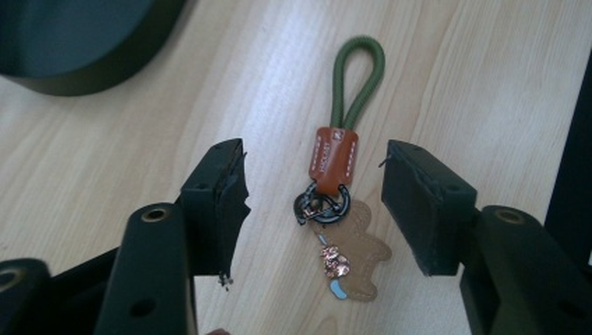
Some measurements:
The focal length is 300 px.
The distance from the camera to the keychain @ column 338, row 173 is 0.178 metres.
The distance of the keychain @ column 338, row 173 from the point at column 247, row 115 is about 0.072 metres.
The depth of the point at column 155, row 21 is 0.195 metres.
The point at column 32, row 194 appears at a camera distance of 0.202 metres.
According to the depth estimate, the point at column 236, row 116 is 0.201 metres from the camera.
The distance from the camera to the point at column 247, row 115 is 0.201 metres.
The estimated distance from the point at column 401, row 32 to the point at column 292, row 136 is 0.102 metres.
